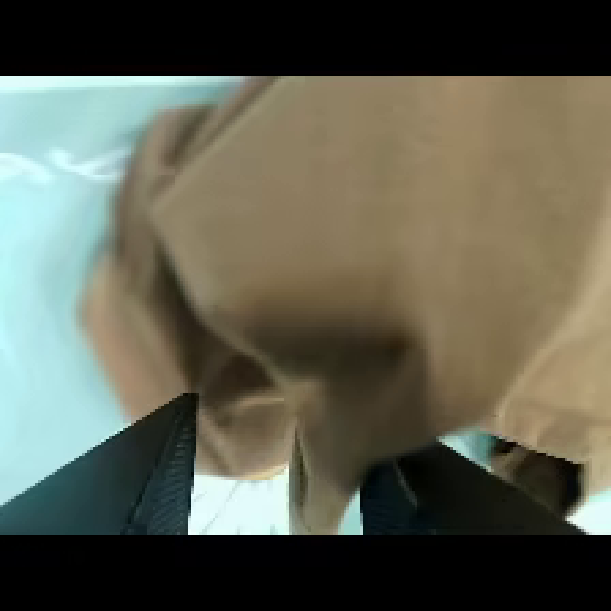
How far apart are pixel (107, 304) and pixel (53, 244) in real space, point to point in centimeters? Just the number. 2.5
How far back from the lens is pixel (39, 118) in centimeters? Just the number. 16.1
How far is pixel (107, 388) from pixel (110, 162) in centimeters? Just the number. 7.4
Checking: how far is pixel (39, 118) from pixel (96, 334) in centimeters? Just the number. 6.4
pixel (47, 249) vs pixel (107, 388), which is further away pixel (107, 388)
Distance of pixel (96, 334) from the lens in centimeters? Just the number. 19.6
